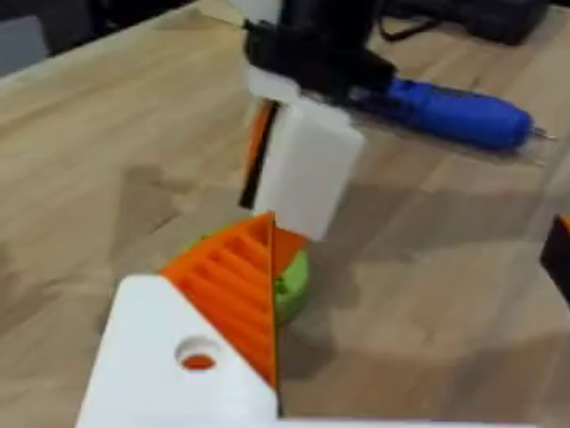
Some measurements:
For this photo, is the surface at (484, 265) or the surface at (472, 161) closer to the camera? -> The surface at (484, 265).
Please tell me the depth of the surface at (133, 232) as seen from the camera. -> 44.6 cm.
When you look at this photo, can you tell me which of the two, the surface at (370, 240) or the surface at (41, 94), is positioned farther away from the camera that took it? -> The surface at (41, 94).
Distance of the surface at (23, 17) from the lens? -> 154.0 cm.
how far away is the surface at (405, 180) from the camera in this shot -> 51.5 cm.
